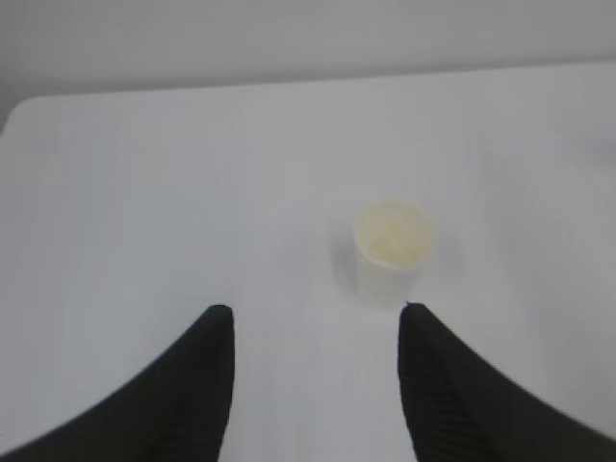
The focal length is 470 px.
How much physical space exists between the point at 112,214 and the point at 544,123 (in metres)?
0.539

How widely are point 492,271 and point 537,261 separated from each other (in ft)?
0.165

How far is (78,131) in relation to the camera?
1.964 ft

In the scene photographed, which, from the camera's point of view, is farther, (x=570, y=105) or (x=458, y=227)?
(x=570, y=105)

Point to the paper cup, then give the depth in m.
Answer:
(394, 252), 0.403 m

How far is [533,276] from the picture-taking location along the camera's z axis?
46.8 centimetres

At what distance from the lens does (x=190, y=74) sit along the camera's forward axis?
689 millimetres

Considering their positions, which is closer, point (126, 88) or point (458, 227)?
point (458, 227)

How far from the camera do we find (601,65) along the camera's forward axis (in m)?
0.697

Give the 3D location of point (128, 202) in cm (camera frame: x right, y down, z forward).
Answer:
(-19.8, -1.4, 52.3)

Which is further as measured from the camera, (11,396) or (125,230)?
(125,230)

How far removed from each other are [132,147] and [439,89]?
0.415m

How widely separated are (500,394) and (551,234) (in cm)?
47.8

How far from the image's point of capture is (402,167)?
564 mm

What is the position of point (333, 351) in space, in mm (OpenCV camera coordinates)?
(22, 120, 415)

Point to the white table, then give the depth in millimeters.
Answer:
(134,192), 534 millimeters

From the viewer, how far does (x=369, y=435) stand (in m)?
0.372

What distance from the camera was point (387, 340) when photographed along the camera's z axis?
16.65 inches

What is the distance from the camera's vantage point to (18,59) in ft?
2.155
